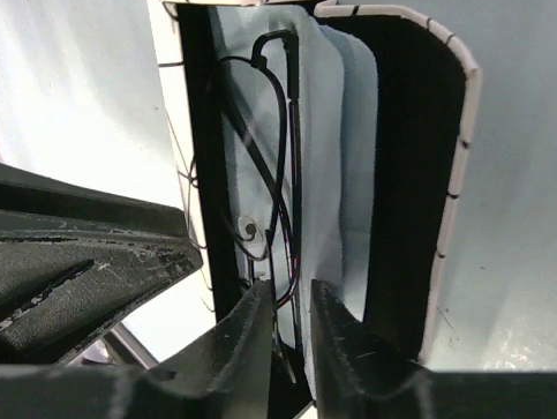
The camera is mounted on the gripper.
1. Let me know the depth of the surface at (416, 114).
10.4 centimeters
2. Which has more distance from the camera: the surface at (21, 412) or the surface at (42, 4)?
the surface at (42, 4)
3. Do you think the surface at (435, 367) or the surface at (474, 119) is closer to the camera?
the surface at (474, 119)
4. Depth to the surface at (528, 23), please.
8.3 centimeters
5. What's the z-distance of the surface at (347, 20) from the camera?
10.1 centimeters
